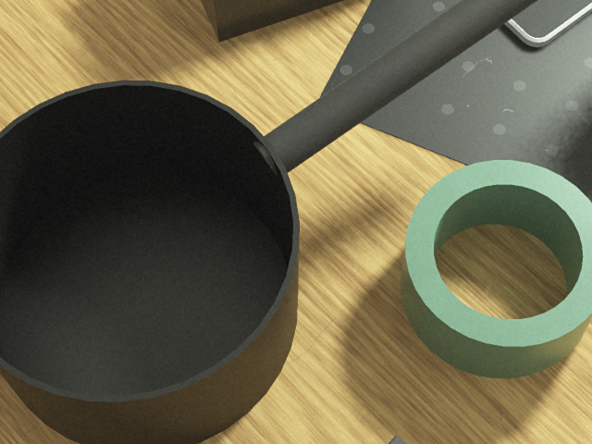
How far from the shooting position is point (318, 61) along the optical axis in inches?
30.52

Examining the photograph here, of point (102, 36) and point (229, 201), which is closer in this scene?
point (229, 201)

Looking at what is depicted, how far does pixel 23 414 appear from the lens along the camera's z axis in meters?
0.68

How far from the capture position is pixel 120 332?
0.70 metres

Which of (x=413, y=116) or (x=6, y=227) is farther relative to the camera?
(x=413, y=116)

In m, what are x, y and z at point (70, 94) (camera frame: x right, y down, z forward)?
(-0.113, -0.064, 0.657)

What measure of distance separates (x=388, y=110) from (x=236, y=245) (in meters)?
0.12

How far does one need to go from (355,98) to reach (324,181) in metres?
0.10

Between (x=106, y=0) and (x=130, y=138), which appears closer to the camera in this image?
(x=130, y=138)

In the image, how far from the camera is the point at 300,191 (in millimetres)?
738

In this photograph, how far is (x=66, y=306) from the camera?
705 millimetres

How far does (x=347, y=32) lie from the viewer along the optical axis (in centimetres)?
78.4

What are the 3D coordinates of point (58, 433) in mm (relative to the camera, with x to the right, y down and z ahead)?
(-123, 110, 679)

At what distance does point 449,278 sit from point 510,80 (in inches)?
5.24

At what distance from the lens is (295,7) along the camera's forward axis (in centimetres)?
77.9

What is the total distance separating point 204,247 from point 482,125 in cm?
17.6

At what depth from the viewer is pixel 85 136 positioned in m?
0.69
